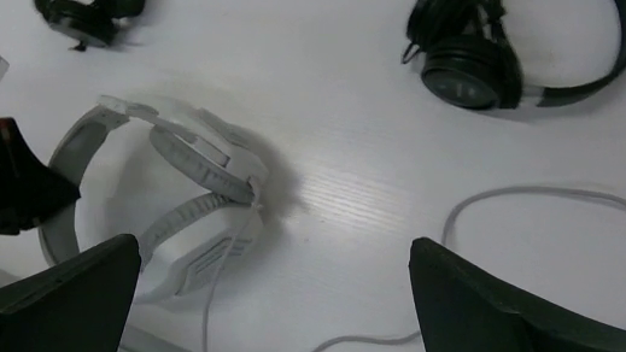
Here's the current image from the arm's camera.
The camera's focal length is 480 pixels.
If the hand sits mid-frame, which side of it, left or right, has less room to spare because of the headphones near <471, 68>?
right

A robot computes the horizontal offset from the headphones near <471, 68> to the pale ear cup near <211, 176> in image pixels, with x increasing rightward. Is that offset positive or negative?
negative

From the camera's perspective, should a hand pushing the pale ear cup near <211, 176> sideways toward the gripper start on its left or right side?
left

